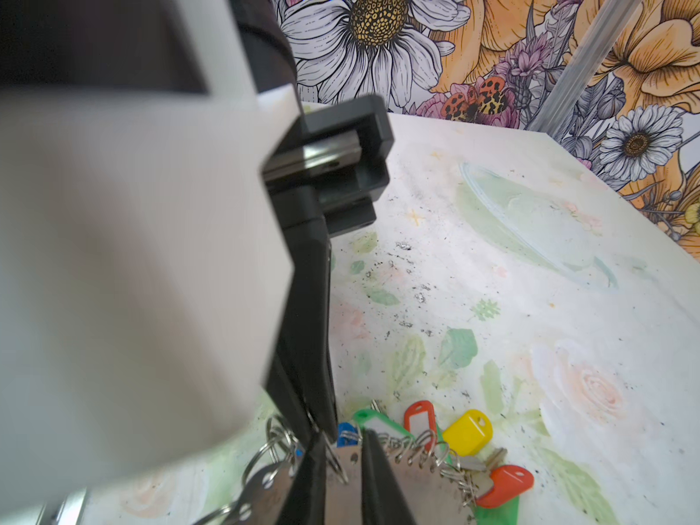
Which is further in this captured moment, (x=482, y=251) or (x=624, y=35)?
(x=624, y=35)

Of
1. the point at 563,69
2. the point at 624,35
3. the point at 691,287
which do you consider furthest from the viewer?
the point at 563,69

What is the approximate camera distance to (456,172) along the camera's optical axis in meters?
0.484

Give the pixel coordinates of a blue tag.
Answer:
(345,432)

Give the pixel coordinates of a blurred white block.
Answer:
[90,250]

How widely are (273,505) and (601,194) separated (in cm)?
67.2

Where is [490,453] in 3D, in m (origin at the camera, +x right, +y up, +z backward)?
(0.100, -0.128, -0.207)

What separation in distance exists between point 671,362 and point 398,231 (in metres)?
0.301

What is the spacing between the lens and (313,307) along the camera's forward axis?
92mm

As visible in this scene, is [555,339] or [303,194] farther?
[555,339]

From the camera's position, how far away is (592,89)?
65.1 centimetres

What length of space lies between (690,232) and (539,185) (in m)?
0.239

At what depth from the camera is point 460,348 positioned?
10.32 inches

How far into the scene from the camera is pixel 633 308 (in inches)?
13.54

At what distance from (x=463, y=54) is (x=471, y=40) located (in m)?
0.023

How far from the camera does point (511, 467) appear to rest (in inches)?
7.48

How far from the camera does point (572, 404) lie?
247 millimetres

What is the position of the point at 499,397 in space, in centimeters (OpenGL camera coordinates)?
(12.1, -10.3, -23.8)

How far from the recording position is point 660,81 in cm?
54.1
